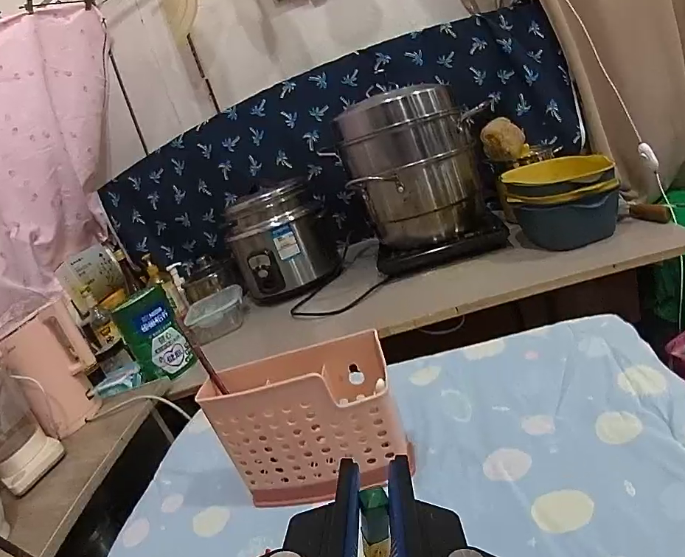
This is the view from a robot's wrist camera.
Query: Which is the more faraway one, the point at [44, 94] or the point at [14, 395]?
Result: The point at [44, 94]
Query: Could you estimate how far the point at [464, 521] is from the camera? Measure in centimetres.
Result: 34.4 cm
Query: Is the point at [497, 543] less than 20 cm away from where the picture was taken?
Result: No
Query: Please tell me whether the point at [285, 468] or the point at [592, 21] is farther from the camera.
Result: The point at [592, 21]
